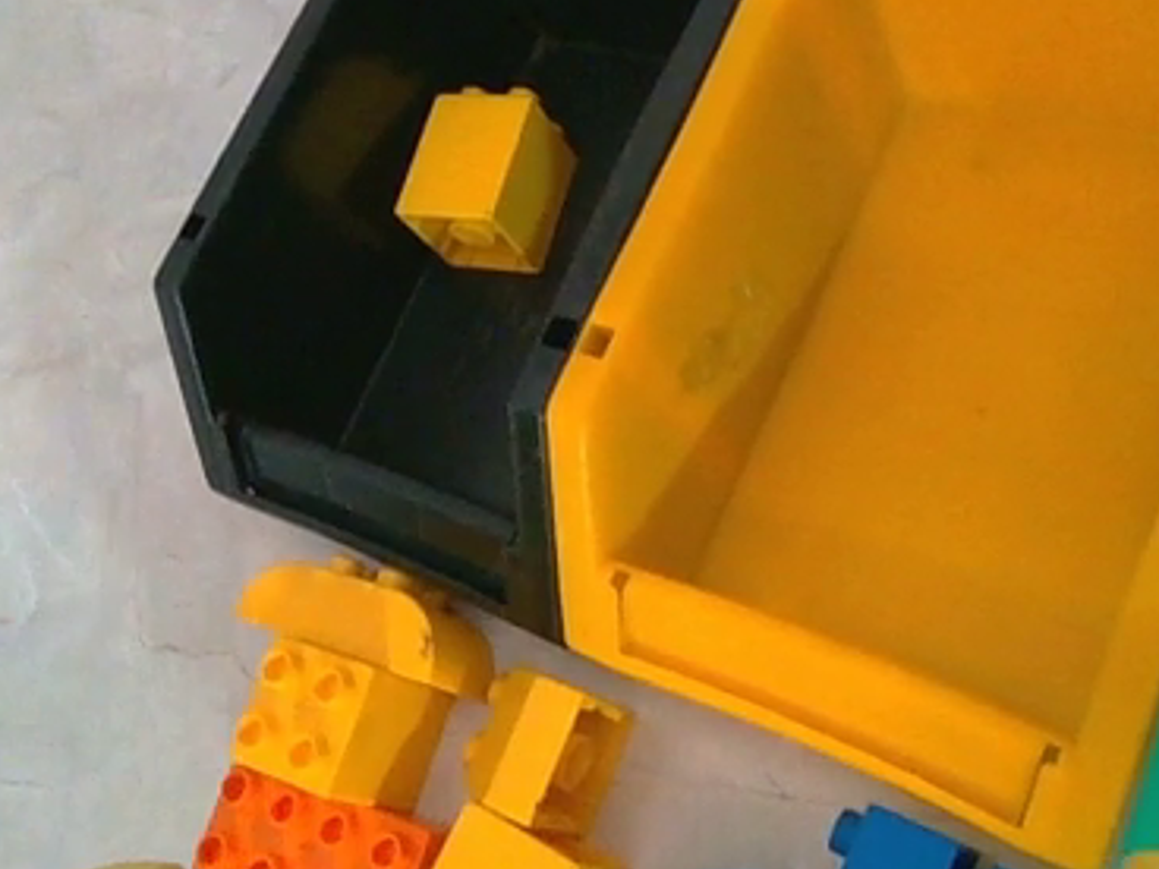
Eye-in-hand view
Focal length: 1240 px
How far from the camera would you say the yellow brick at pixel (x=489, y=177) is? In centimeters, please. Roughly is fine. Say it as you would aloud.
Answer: thirty-three centimetres
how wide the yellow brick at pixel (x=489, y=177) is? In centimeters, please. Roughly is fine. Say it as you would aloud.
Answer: four centimetres
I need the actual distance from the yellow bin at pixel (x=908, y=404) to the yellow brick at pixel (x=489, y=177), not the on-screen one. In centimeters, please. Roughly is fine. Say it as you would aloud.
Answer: thirteen centimetres
